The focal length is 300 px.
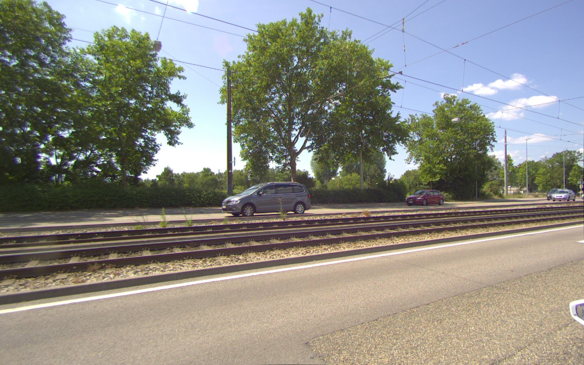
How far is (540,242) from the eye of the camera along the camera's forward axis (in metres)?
8.04

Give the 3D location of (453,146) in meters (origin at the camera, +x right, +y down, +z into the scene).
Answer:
(21.87, -4.99, 41.14)

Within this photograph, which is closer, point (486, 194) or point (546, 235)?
point (546, 235)

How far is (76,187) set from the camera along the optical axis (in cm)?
1966

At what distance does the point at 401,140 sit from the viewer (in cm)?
3161

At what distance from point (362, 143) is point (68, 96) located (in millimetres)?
30034

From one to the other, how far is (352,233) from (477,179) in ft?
160

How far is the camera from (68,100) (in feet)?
69.3

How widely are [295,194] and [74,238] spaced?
32.8 feet

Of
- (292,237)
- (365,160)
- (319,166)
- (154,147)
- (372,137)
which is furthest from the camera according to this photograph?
(365,160)

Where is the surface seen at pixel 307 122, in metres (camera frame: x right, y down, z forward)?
(1.22, -5.41, 27.06)

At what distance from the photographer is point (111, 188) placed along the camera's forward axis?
2120cm

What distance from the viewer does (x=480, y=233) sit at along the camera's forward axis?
30.0 feet

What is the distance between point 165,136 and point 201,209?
6.78 meters

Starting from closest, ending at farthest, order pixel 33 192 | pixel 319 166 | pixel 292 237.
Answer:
1. pixel 292 237
2. pixel 33 192
3. pixel 319 166

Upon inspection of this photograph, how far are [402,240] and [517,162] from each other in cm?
7755

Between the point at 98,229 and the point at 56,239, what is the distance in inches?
67.1

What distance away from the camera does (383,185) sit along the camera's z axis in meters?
37.2

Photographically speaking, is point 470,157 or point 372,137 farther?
point 470,157

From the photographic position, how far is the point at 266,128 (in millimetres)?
34333

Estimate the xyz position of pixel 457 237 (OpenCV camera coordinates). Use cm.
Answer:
(466, 144, 854)

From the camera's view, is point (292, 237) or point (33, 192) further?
point (33, 192)

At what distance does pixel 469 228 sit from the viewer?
10460 millimetres
